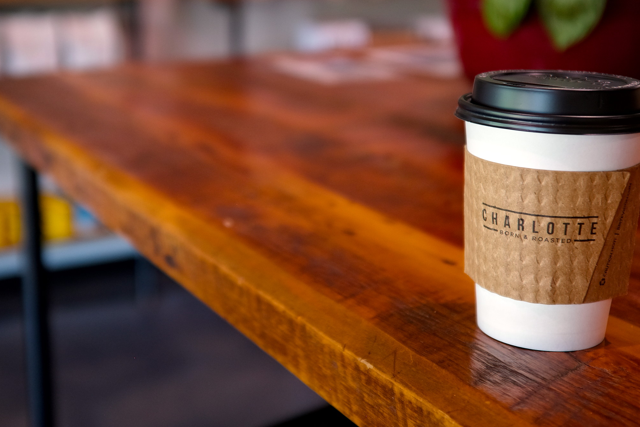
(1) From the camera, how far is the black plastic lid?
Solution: Roughly 55.9cm.
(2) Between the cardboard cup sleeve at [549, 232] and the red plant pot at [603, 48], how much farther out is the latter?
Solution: Looks like 42.4cm.
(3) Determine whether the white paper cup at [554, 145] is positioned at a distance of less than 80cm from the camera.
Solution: Yes.
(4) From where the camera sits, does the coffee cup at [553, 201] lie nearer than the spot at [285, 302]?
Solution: Yes.
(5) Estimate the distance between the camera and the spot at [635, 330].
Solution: Around 61.4cm.
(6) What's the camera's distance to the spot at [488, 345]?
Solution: The spot at [488, 345] sits about 60.0cm away.
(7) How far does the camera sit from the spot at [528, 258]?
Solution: Its depth is about 57.5cm.
